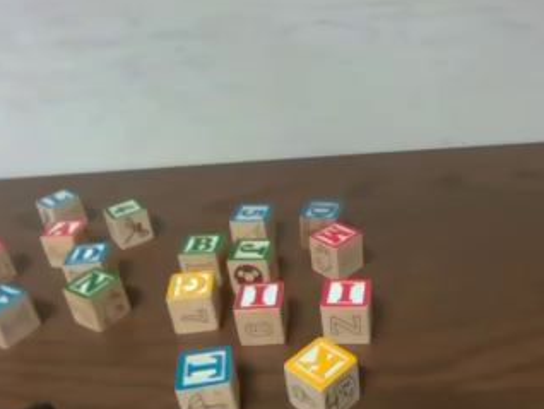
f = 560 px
<question>0.076 meters wide hole, the yellow block @ (322,382) pass or not</question>
<answer>yes</answer>
<question>What is the depth value of the blue block @ (206,384) in meters? A rough figure will do. Use a full sentence.</question>
<answer>Seen from the camera, the blue block @ (206,384) lies at a depth of 0.30 meters.</answer>
